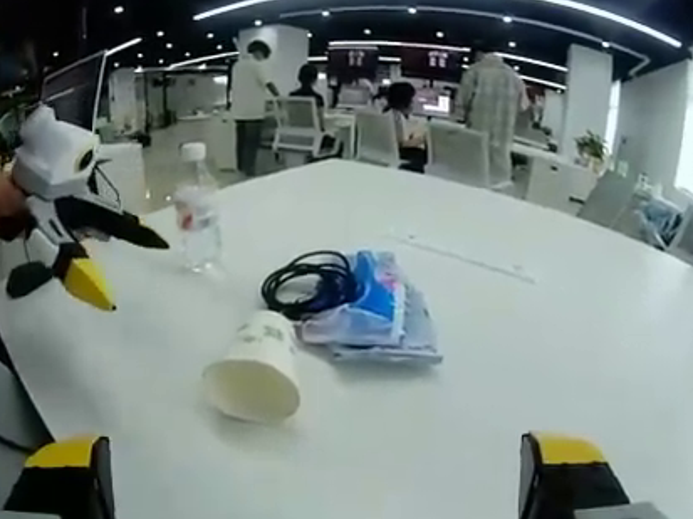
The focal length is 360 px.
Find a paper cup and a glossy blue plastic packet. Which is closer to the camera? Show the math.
Paper cup: at (254, 368), depth ≈ 25.2 cm
Glossy blue plastic packet: at (371, 308), depth ≈ 34.5 cm
Depths: 25.2 < 34.5
Closer: paper cup
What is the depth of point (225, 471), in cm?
23.0
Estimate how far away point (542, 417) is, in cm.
26.7
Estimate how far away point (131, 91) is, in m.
4.75
